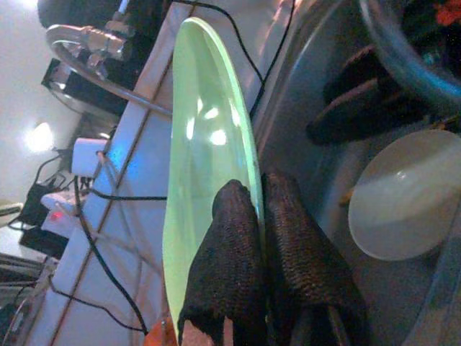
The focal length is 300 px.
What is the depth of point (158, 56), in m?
0.54
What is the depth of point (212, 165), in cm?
19.4
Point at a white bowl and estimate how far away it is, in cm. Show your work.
Position in the image: (405, 197)
Edges: (404, 136), (404, 258)
Size in the image = 258 - 136 = 122 px
Real size ≈ 15.6 cm
Depth = focal length × real size / size in the image = 300 × 15.6 / 122 = 38.4 cm
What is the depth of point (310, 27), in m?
0.51
